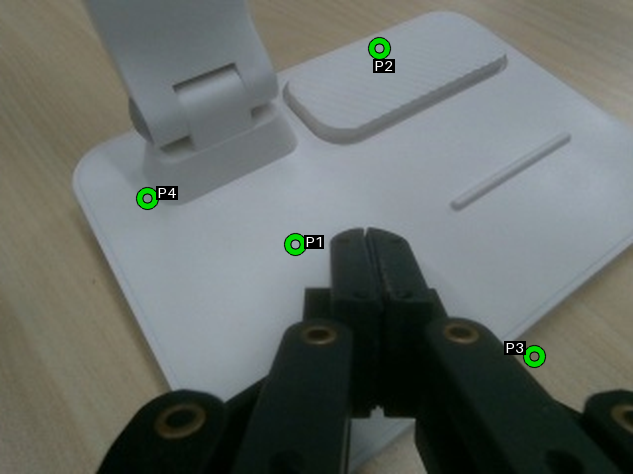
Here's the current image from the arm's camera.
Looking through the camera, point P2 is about 6.4 in away.
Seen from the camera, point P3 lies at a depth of 4.7 in.
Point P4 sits 5.1 in from the camera.
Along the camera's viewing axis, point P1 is 4.8 in out.
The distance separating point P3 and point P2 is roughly 4.7 in.
